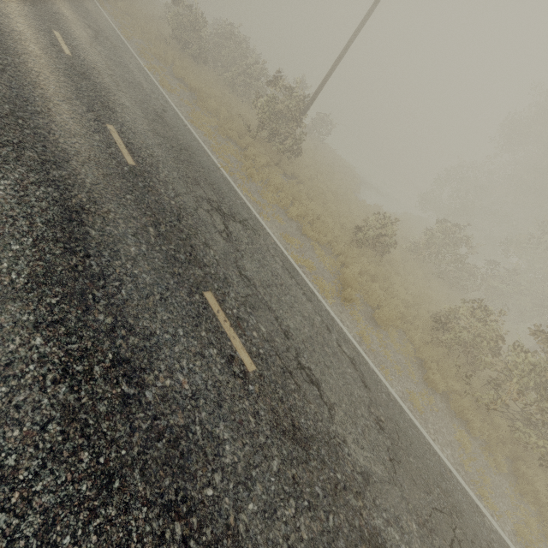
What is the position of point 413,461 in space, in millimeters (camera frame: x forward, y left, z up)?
(5621, -2872, -3856)

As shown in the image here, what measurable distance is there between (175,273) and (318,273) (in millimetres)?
5239

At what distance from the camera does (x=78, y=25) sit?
1131cm

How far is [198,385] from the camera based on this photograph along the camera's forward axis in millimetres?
4090

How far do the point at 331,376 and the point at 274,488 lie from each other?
2592 mm

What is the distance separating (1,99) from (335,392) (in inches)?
369

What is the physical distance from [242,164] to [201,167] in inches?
134

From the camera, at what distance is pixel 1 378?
2992 mm

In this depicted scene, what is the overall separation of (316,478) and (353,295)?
18.5 feet

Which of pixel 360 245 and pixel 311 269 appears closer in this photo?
pixel 311 269

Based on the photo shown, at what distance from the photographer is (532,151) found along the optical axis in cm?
2645

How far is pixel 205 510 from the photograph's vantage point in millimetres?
3174

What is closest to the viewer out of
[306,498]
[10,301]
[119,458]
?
[119,458]

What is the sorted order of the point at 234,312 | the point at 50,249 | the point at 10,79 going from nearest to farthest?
1. the point at 50,249
2. the point at 234,312
3. the point at 10,79

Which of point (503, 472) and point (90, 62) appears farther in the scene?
point (90, 62)

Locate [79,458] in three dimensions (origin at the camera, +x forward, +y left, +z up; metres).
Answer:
(2.90, 2.06, -1.96)

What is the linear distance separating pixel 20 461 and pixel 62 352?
3.80ft

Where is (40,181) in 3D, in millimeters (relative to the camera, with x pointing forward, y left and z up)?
(5000, 4258, 1695)

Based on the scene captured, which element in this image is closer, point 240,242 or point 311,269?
point 240,242

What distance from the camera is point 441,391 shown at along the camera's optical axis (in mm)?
8312

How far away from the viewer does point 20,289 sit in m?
3.66

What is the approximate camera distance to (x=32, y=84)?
6.80 m

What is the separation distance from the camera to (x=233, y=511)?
10.9ft
